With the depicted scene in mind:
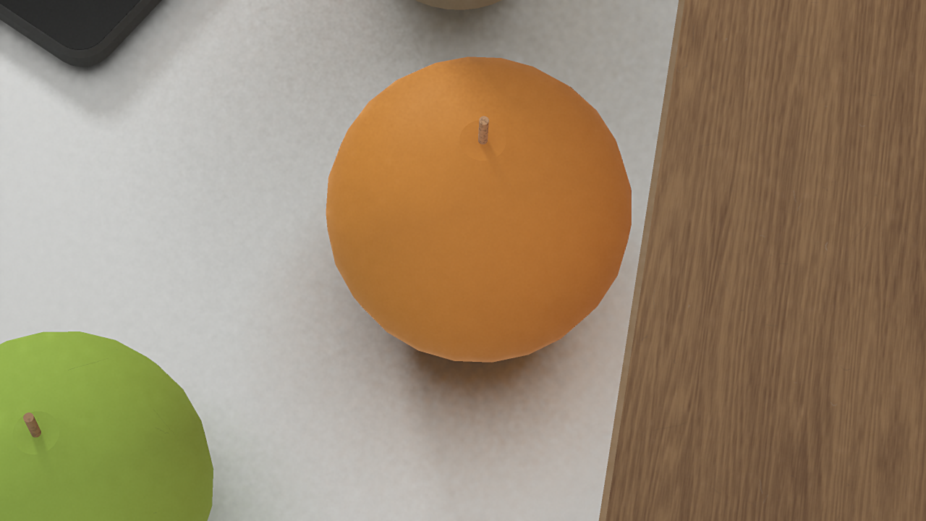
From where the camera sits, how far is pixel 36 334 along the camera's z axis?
1.657 feet

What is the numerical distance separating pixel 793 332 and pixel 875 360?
0.204 ft

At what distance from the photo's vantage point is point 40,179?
0.587 m

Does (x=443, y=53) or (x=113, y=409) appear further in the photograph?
(x=443, y=53)

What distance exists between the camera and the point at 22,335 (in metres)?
0.565

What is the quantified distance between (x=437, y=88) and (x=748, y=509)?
35.40 inches

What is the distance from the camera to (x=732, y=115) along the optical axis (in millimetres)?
1505

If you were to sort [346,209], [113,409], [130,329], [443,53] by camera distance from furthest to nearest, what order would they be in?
[443,53]
[130,329]
[346,209]
[113,409]

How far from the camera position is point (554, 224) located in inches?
19.89

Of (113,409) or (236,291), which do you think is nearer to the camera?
(113,409)

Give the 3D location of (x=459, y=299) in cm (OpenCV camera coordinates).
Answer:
(-0.1, 1.0, 50.8)

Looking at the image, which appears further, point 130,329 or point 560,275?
point 130,329

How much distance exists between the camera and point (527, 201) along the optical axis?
50.3 cm

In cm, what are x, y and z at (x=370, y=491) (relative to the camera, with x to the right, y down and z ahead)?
(-2.6, 6.4, 54.6)

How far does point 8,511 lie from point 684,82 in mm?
1101

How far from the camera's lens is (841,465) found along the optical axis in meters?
1.381

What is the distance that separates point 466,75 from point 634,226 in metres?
0.089

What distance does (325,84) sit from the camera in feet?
1.979

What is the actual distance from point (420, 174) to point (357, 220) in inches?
0.90

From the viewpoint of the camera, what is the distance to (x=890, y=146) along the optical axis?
4.906 feet

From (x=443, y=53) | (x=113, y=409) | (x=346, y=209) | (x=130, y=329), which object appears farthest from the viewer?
(x=443, y=53)

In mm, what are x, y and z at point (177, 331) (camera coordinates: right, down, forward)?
(-82, 21, 566)

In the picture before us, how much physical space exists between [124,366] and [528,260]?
0.106 m
